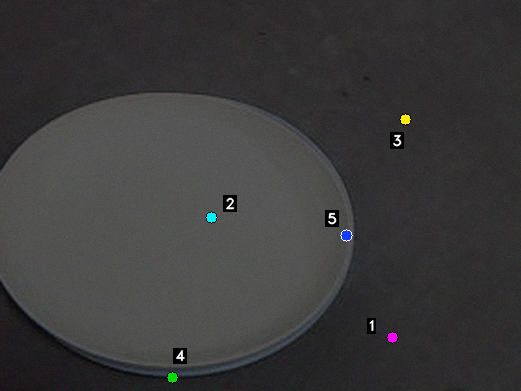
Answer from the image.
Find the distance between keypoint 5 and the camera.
About 0.513 meters
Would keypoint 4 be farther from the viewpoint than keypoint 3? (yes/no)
No
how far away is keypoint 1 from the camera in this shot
About 0.491 meters
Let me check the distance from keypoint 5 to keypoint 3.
About 0.126 meters
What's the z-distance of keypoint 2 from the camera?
About 0.526 meters
